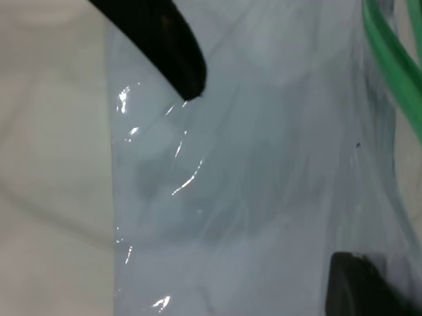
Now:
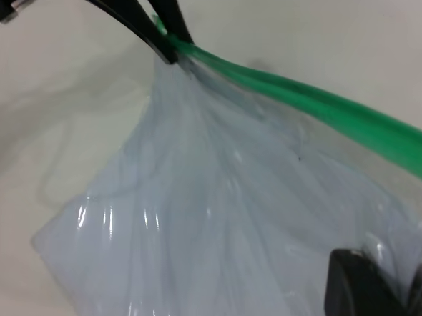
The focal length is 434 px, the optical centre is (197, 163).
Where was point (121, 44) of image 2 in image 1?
out of view
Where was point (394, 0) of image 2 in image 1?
out of view
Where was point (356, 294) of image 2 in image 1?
on the gripper
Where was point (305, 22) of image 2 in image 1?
out of view
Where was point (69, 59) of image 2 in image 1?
out of view
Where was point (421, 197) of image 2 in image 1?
out of view
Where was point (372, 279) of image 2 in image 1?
on the gripper
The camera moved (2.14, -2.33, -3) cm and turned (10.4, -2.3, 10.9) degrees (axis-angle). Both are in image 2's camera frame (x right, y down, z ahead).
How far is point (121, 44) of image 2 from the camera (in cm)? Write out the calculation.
Match in image 1: out of view, so can't triangulate
Depth ~ 45.6 cm
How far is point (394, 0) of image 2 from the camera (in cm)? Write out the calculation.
Match in image 1: out of view, so can't triangulate
Depth ~ 37.1 cm
